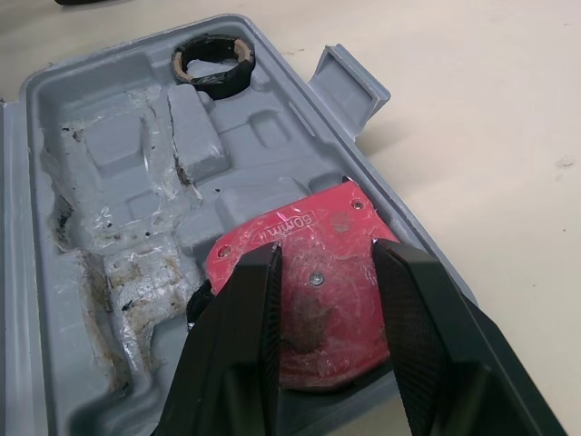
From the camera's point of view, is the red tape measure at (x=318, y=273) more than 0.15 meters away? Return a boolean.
false
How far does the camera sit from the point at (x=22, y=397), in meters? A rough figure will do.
0.10 meters
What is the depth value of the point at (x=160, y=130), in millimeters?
171 millimeters
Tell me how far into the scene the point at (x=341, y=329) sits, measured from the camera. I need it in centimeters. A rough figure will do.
10 centimeters
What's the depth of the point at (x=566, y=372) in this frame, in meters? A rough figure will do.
0.11 meters
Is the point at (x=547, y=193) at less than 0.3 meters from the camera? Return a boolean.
true
